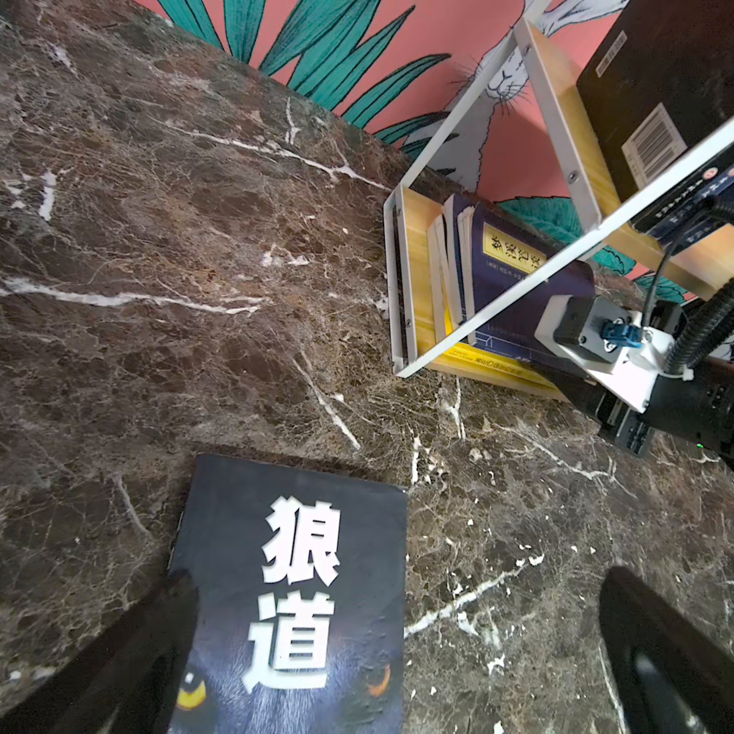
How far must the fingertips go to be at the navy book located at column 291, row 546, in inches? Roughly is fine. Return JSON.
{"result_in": 7}
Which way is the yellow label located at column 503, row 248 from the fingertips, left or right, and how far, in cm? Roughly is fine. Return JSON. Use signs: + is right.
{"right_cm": 11}
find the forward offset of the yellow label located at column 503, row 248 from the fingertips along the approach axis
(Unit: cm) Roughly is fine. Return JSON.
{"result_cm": 34}
